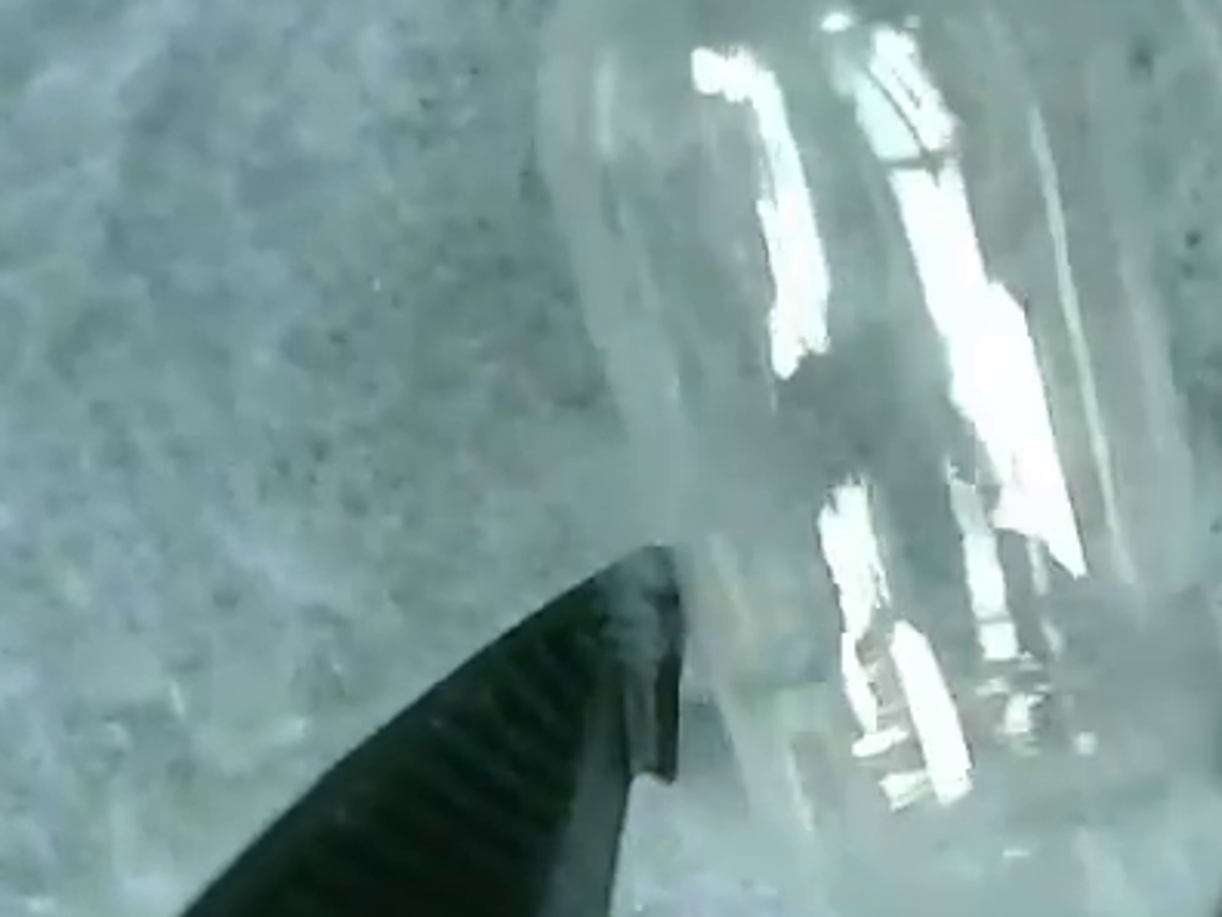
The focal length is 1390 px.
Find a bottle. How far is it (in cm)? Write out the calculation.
Pixel: (834, 174)
Opposite edges: (627, 424), (1143, 274)
Size in the image = sqrt((1143 - 627)**2 + (424 - 274)**2) = 537 px
Physical size ~ 5.0 cm
Depth = focal length * physical size / size in the image = 1390 * 5.0 / 537 = 12.9 cm
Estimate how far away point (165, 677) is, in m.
0.143
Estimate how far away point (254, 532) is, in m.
0.137
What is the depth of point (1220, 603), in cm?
13.6
